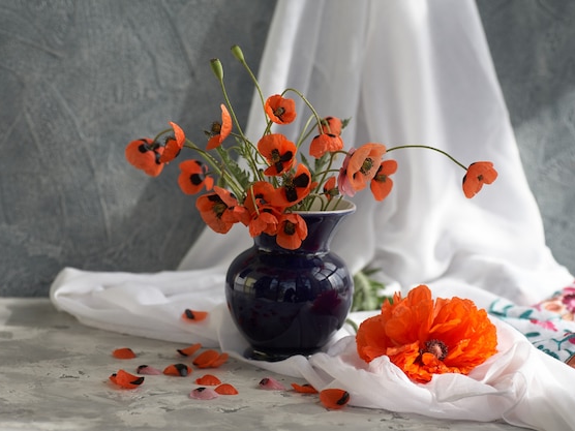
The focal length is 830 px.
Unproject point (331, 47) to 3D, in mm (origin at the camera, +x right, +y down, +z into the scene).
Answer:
(93, -356, 1761)

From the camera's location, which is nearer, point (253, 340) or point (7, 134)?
point (253, 340)

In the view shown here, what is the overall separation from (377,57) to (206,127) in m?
0.40

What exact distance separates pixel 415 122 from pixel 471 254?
315 mm

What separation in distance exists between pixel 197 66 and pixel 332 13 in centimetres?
31

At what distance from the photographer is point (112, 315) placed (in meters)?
1.52

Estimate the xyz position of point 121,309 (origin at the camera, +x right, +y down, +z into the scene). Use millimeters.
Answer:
(-305, 173, 1527)

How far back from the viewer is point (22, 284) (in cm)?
177

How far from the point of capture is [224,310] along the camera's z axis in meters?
1.42

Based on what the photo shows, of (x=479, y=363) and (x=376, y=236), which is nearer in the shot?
(x=479, y=363)

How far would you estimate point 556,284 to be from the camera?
1.74 meters

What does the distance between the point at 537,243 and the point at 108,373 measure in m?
0.99

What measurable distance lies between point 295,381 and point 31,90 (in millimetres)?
862

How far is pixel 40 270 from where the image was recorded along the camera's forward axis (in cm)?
178

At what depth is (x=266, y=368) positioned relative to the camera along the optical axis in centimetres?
132

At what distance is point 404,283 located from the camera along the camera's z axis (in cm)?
176

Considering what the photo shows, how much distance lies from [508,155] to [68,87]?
0.95 metres

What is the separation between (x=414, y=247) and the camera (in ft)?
5.80

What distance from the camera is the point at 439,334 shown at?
116 centimetres

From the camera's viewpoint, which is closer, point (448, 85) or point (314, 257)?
point (314, 257)

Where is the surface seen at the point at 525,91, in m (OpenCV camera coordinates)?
(0.55, -0.29, 1.93)
